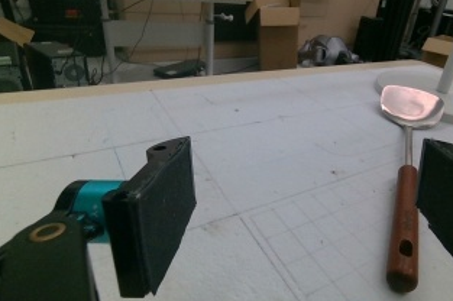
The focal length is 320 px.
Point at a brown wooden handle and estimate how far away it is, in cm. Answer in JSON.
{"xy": [401, 269], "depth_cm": 18.9}
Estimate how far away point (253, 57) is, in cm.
283.9
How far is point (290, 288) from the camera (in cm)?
18.6
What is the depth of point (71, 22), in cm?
236.0
